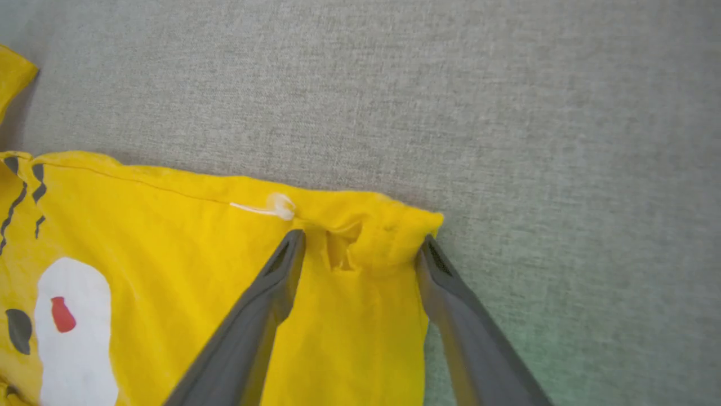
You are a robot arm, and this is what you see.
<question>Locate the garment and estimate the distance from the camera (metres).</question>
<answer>(169, 237), 0.13 metres</answer>
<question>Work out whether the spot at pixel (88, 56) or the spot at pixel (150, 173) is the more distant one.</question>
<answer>the spot at pixel (88, 56)</answer>
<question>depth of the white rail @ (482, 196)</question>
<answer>I can't tell, because I don't see any white rail.</answer>
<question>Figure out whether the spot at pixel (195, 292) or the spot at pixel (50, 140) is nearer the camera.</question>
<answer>the spot at pixel (195, 292)</answer>
